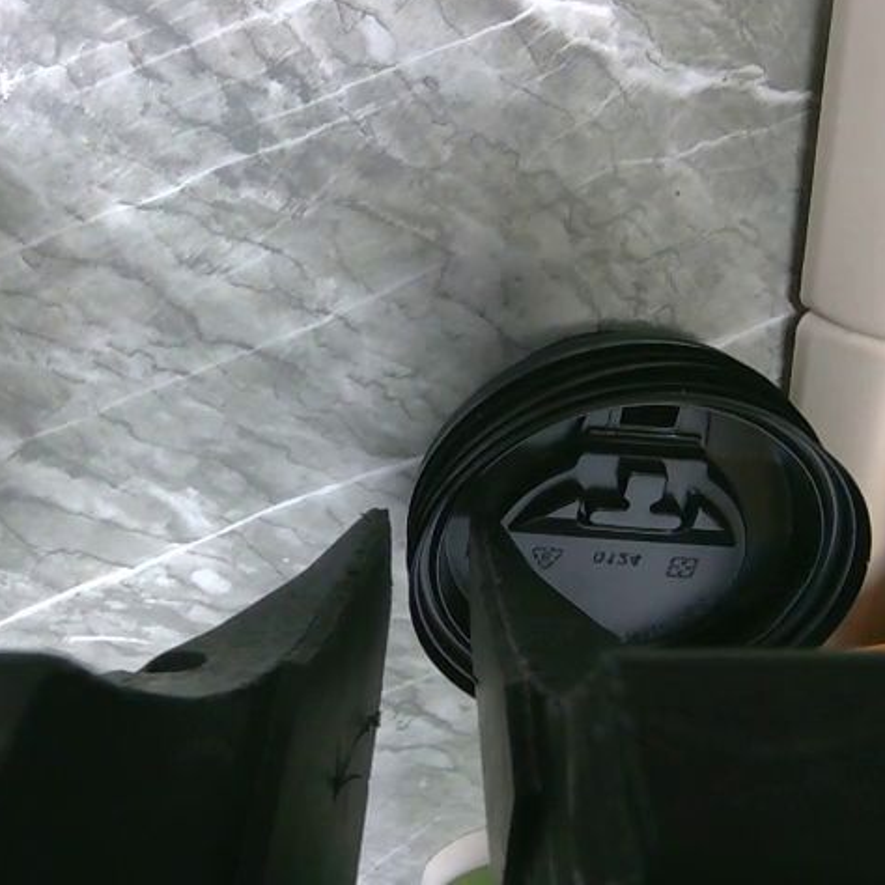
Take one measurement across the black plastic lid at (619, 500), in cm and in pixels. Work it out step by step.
Physical span ≈ 8.5 cm
Opposite edges: (409, 529), (842, 470)
Span in the image = sqrt((842 - 409)^2 + (529 - 470)^2) = 437 px
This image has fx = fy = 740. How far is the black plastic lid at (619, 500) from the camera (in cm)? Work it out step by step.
Distance = focal length * physical span / span in the image = 740 * 8.5 / 437 = 14.4 cm
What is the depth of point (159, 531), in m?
0.170
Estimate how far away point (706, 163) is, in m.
0.146
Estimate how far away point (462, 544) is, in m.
0.155
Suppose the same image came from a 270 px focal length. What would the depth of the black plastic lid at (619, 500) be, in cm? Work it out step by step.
Distance = focal length * physical span / span in the image = 270 * 8.5 / 437 = 5.3 cm
